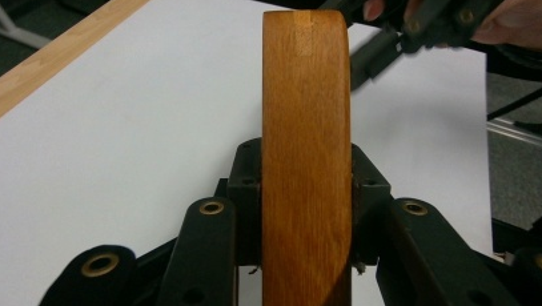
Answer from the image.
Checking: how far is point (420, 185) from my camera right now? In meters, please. ~0.277 m
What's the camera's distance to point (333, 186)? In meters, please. ~0.077 m
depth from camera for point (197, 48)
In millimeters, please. ~390 mm
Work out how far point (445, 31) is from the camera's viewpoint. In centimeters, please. ~15.1 cm
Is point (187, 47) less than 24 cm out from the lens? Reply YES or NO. NO
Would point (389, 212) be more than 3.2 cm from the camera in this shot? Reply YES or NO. YES
